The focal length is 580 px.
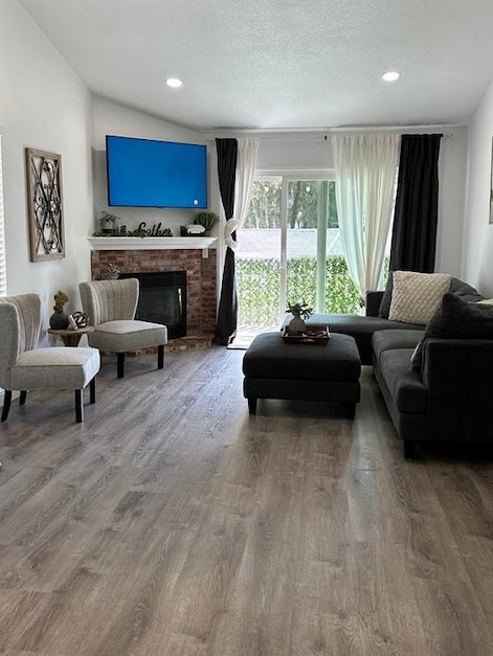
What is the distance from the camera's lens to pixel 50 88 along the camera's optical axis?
501 centimetres

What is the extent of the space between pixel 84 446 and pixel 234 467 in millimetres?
994

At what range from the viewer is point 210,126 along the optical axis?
6.58m

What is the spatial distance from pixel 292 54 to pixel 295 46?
0.46ft

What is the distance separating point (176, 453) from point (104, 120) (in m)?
4.09

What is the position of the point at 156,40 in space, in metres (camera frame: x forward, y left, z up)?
(4.72, 0.75, 2.40)

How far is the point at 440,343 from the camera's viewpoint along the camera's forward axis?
3.29 metres

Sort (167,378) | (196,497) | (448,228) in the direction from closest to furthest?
(196,497), (167,378), (448,228)

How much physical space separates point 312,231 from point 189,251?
1.46 m

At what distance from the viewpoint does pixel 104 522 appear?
8.88 ft

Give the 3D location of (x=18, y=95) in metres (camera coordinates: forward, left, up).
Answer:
(4.49, 1.81, 1.84)

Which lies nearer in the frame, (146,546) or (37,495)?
(146,546)

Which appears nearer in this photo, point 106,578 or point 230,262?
point 106,578

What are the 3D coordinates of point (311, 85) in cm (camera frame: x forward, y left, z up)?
(544, -62, 231)

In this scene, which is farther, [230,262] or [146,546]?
[230,262]

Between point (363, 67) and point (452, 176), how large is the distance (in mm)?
1939

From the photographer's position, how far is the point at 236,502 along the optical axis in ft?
9.51

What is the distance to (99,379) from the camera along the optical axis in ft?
17.2

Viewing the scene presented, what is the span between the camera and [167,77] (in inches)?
212

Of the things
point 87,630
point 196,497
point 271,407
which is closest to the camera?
point 87,630

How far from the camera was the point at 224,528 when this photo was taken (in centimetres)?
265

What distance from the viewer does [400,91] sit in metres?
5.55

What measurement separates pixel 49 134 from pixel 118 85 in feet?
3.45
